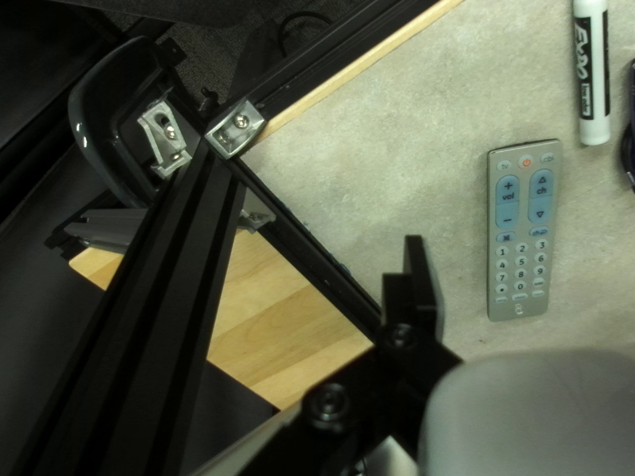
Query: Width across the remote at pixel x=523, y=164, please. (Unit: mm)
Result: Around 48 millimeters.
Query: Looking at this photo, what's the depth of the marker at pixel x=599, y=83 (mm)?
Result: Around 280 millimeters.
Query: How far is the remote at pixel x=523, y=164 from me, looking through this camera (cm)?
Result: Around 30.7 centimeters.
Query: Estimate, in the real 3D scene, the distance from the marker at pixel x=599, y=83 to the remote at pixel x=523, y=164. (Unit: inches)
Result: Around 2.5 inches.
